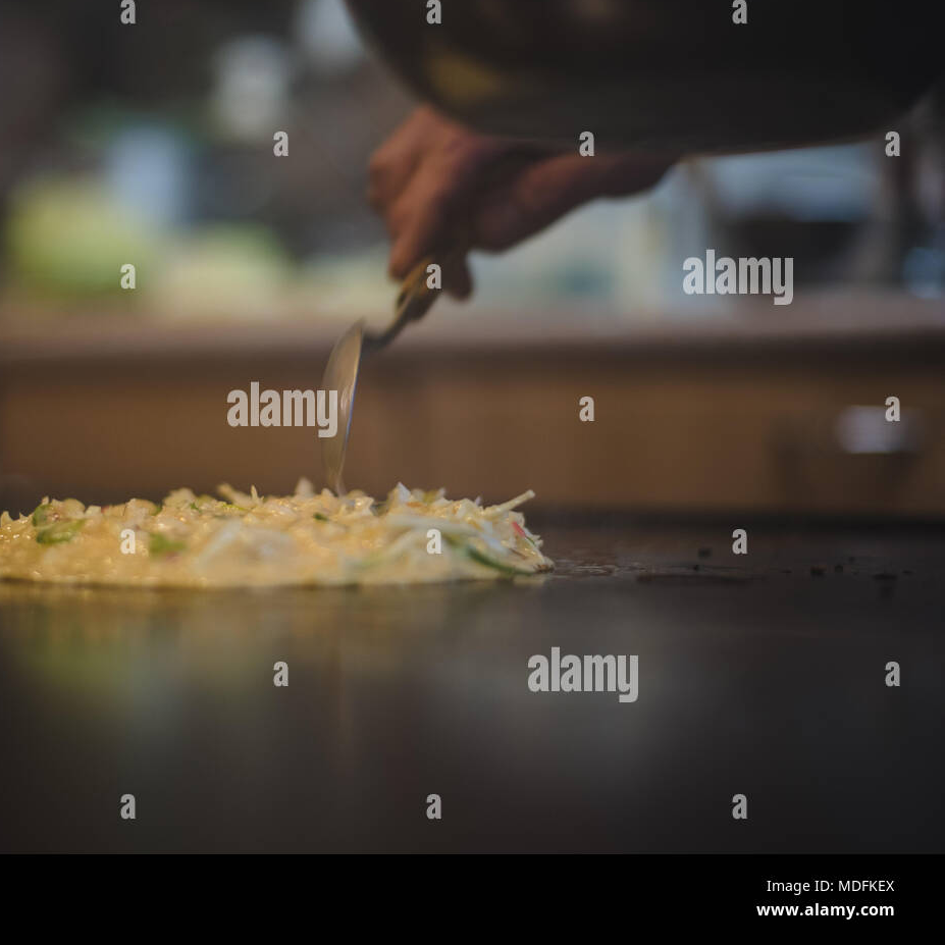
**Question:** Measure the green onion piece at column 480, row 556 for me, longest side.
**Answer:** 30 millimeters.

